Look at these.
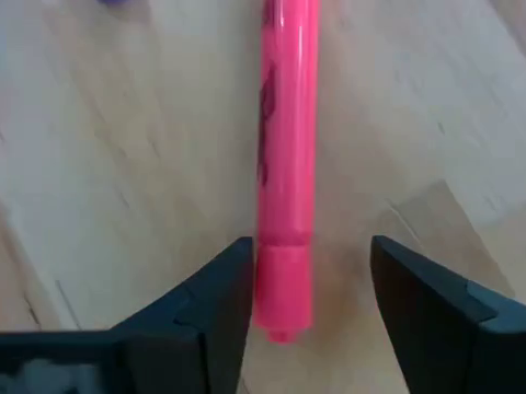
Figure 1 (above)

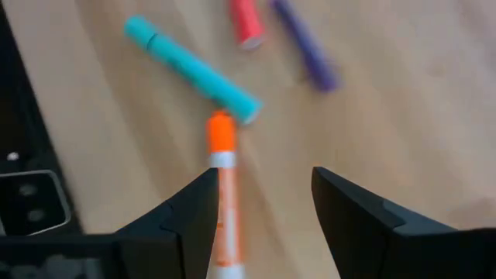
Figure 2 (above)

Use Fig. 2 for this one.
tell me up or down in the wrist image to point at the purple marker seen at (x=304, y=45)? Up.
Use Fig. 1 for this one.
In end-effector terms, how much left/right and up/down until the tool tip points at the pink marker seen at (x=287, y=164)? Left 1 cm / up 3 cm.
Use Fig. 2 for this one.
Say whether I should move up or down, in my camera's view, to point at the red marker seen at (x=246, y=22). Up.
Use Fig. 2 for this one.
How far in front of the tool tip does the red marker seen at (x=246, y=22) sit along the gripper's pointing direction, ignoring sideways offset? Approx. 10 cm.
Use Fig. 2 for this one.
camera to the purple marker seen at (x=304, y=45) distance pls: Approx. 18 cm.
